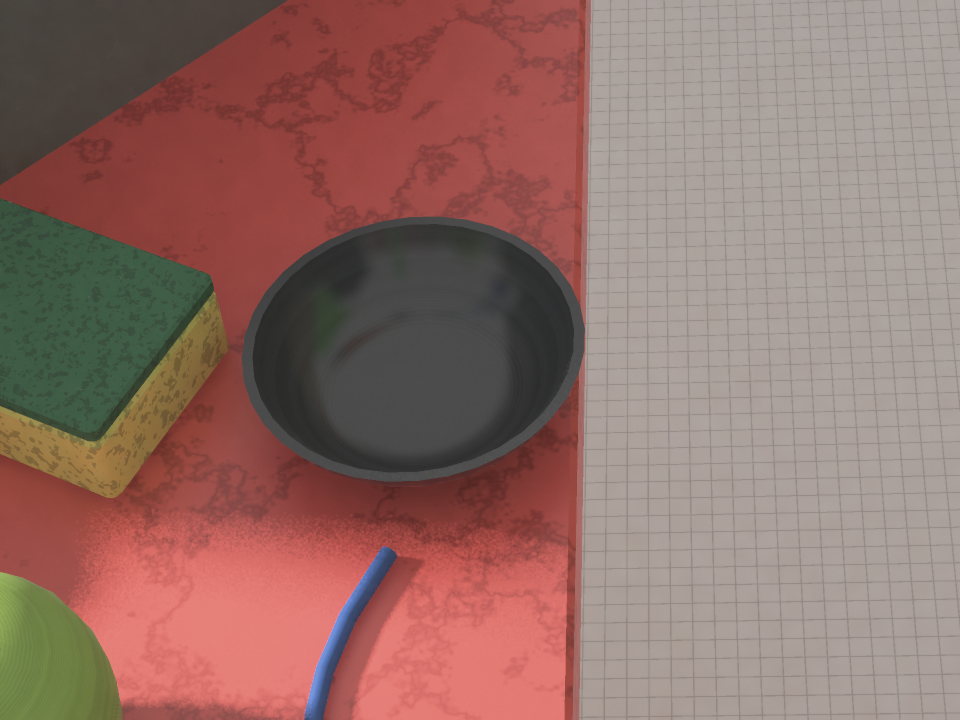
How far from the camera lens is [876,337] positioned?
5.502 ft

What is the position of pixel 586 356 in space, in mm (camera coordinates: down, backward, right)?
(-2, -1688, 71)

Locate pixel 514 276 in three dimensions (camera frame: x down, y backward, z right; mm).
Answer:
(-24, -717, 10)

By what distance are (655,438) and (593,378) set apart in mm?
66

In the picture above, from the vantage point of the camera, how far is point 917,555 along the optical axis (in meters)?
1.56

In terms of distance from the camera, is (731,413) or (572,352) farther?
(731,413)

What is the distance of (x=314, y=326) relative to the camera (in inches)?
28.33

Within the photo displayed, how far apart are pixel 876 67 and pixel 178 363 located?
1.21 meters

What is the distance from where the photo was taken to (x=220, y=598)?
0.68 m

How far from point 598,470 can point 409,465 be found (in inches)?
36.96

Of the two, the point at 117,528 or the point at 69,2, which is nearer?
the point at 117,528

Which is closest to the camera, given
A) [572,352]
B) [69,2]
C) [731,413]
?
[572,352]

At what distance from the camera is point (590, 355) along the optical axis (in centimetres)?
168.9

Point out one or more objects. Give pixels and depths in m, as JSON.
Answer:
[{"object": "bowl", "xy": [413, 350], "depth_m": 0.721}]

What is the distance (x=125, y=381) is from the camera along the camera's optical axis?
0.69m

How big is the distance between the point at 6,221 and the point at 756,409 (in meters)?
0.97

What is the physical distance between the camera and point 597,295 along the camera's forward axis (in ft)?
5.65

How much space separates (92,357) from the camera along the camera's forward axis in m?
0.69
